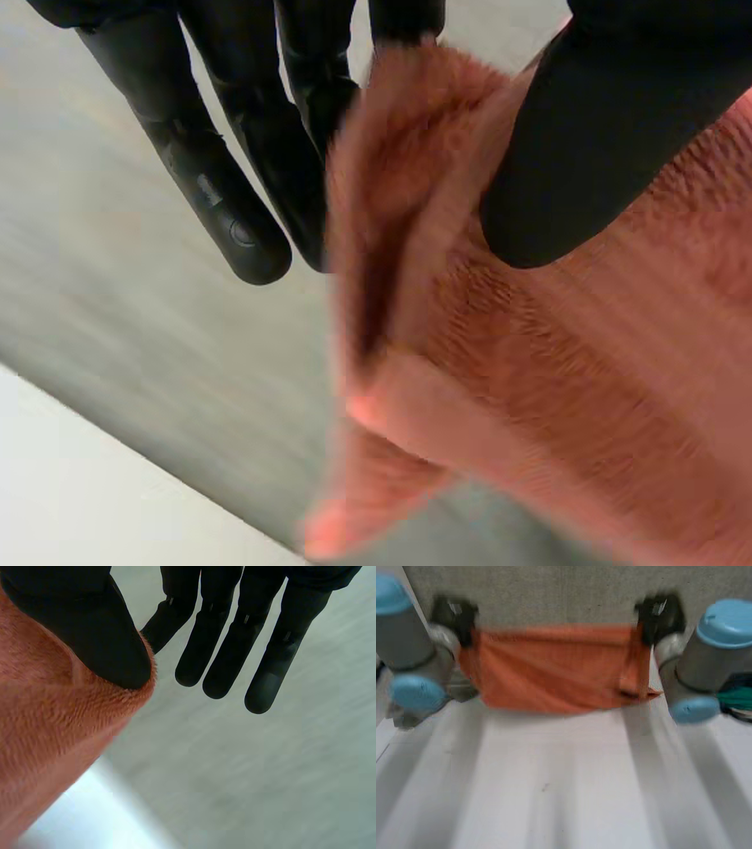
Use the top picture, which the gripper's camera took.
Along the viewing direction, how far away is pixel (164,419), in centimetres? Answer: approximately 55.0 centimetres
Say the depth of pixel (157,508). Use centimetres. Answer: approximately 51.4 centimetres
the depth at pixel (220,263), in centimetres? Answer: approximately 53.1 centimetres
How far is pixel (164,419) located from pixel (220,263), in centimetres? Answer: approximately 18.3 centimetres
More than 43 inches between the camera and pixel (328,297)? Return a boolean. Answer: false
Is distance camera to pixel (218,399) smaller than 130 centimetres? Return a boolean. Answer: true
